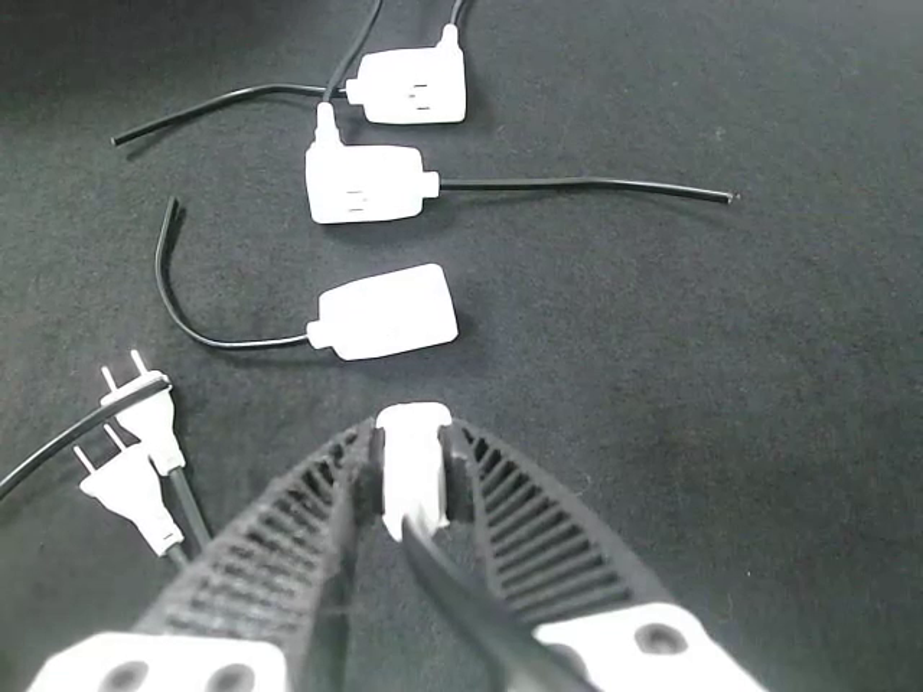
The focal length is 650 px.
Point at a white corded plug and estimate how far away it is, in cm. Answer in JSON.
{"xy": [126, 483], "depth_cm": 23.0}
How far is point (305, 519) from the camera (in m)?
0.10
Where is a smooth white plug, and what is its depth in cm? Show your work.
Pixel: (392, 313)
Edges: (307, 332), (450, 300)
Size in the image = sqrt((450 - 307)^2 + (332 - 300)^2) = 147 px
Actual size: about 5.6 cm
Depth = focal length * actual size / size in the image = 650 * 5.6 / 147 = 24.8 cm
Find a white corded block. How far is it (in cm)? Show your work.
Pixel: (356, 183)
Edges: (306, 162), (421, 162)
Size in the image = 421 - 306 = 115 px
Actual size: about 4.7 cm
Depth = focal length * actual size / size in the image = 650 * 4.7 / 115 = 26.6 cm
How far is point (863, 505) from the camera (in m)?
0.22
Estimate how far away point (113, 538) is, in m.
0.23
